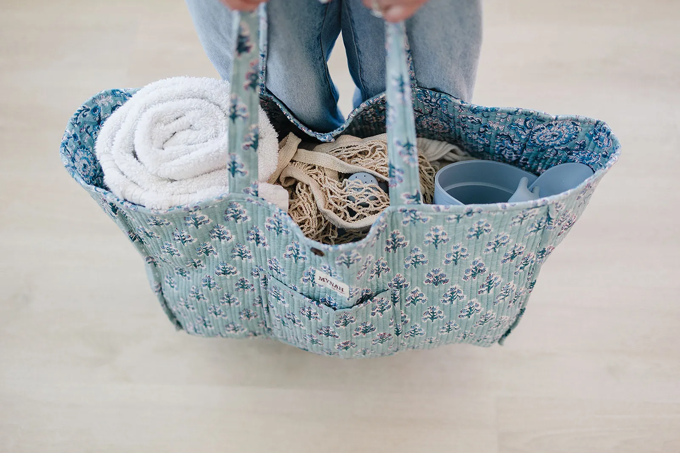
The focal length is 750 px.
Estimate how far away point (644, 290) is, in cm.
100.6
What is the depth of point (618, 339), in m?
0.970
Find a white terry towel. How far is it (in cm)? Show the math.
Location: (173, 143)
Endpoints: (99, 161), (269, 122)
Span in the image = √((269 - 99)² + (161 - 122)²) = 174 px
Real span ≈ 17.8 cm
Distance = focal length · real span / span in the image = 750 · 17.8 / 174 = 76.7 cm
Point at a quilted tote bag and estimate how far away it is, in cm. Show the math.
Location: (370, 272)
Endpoints: (122, 227), (579, 215)
Span in the image = √((579 - 122)² + (227 - 215)²) = 457 px
Real span ≈ 47.2 cm
Distance = focal length · real span / span in the image = 750 · 47.2 / 457 = 77.5 cm
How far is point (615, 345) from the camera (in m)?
0.966
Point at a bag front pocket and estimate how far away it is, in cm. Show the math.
Location: (332, 323)
Endpoints: (268, 312), (395, 336)
Span in the image = √((395 - 268)² + (336 - 312)²) = 129 px
Real span ≈ 13.8 cm
Distance = focal length · real span / span in the image = 750 · 13.8 / 129 = 80.2 cm
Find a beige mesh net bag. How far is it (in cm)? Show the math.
Location: (331, 187)
Endpoints: (268, 182), (433, 183)
Span in the image = √((433 - 268)² + (183 - 182)²) = 165 px
Real span ≈ 17.8 cm
Distance = focal length · real span / span in the image = 750 · 17.8 / 165 = 80.9 cm
